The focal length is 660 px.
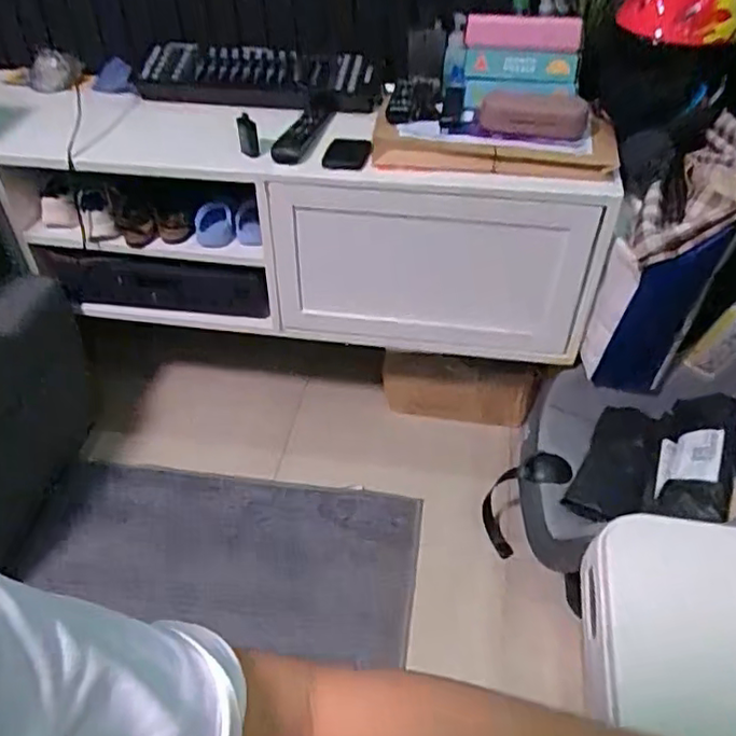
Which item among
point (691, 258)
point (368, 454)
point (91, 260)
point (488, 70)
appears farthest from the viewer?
point (368, 454)

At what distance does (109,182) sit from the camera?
45.80 inches

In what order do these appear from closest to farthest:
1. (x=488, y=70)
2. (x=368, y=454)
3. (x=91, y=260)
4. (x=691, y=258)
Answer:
1. (x=691, y=258)
2. (x=488, y=70)
3. (x=91, y=260)
4. (x=368, y=454)

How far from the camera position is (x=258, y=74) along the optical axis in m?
1.28

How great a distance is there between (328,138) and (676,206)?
594 mm

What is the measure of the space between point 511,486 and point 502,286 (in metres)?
0.45

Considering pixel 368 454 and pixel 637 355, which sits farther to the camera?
pixel 368 454

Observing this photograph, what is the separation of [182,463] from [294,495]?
0.26 meters

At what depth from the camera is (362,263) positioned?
121.5 cm

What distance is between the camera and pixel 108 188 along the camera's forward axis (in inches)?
46.14

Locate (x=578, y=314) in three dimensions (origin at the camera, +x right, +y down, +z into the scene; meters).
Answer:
(0.368, -0.093, 1.174)

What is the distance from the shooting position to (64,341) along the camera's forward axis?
1335 millimetres

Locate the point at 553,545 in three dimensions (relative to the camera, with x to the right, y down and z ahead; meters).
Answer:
(0.299, 0.288, 1.059)

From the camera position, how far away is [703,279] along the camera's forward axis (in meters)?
1.09

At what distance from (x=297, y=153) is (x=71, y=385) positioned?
66.8 centimetres

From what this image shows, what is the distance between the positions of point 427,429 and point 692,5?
3.051 ft

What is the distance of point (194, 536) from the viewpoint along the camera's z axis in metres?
1.36

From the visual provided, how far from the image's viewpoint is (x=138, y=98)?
126.6cm

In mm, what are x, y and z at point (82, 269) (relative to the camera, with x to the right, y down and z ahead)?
(-560, -190, 1306)

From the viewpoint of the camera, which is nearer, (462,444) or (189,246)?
(189,246)

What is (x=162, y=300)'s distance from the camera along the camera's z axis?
4.375 feet

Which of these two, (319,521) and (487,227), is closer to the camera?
(487,227)

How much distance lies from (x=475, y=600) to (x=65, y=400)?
2.964 ft
